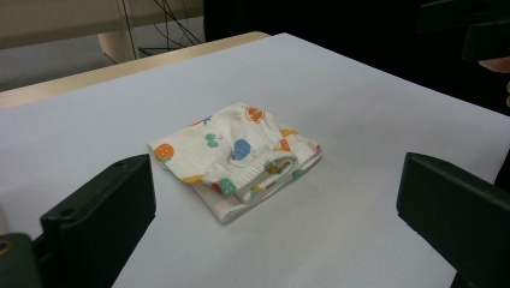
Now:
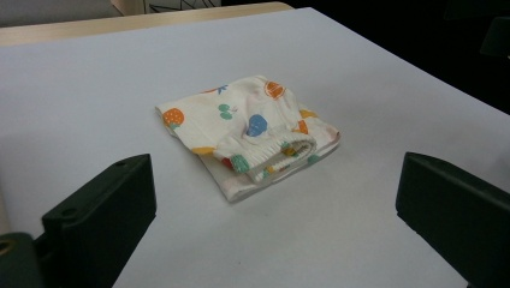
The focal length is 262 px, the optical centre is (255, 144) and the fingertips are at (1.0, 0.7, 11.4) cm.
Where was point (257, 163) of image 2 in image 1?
[243, 184]
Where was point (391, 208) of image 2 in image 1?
[378, 210]
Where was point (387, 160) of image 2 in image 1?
[370, 165]
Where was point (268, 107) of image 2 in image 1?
[251, 131]
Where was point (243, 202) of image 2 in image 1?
[235, 222]
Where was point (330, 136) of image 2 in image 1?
[311, 150]
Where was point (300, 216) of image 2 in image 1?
[289, 228]
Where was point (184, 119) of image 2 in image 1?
[174, 152]
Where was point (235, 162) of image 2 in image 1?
[222, 186]
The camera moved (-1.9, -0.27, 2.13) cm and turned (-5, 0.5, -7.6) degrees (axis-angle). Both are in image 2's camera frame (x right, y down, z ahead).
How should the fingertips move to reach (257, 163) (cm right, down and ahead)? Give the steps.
In image 1: (243, 184)
Lens distortion: small
With the camera's turn undone = (243, 184) rotated by (5, -0.5, 7.6) degrees = (237, 159)
Disparity in x = 237 - 257 = -20 px
Pixels from centre = 237 - 255 = -18 px
Depth = (focal length * move right - pixels from centre * move ahead) / disparity = (262 * (-1.9) - (-18) * 2.13) / (-20) = (-497.8 - (-38.34)) / (-20) = -459.46 / (-20) = 23.0 cm
Right of the camera = (x - centre x) * depth / focal length = (257 - 255) * 23.0 / 262 = 0.2 cm
Down from the camera = (y - centre y) * depth / focal length = (163 - 144) * 23.0 / 262 = 1.7 cm
From the fingertips = (right, down, depth) - fingertips = (0.2, 1.7, 23.0) - (1.0, 0.7, 11.4) = (-0.8, 1.0, 11.6) cm
Between the fingers? no
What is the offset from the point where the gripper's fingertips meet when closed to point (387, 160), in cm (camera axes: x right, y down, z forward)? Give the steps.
In image 1: (370, 165)
Lens distortion: small
With the camera's turn undone = (370, 165) rotated by (5, -0.5, 7.6) degrees = (364, 157)
Disparity in x = 364 - 387 = -23 px
Pixels from centre = 364 - 255 = 109 px
Depth = (focal length * move right - pixels from centre * move ahead) / disparity = (262 * (-1.9) - 109 * 2.13) / (-23) = (-497.8 - 232.17) / (-23) = -729.97 / (-23) = 31.7 cm
Right of the camera ~ 16.2 cm
Down from the camera ~ 1.9 cm
From the fingertips = (right, down, depth) - fingertips = (16.2, 1.9, 31.7) - (1.0, 0.7, 11.4) = (15.2, 1.2, 20.3) cm
Between the fingers? no
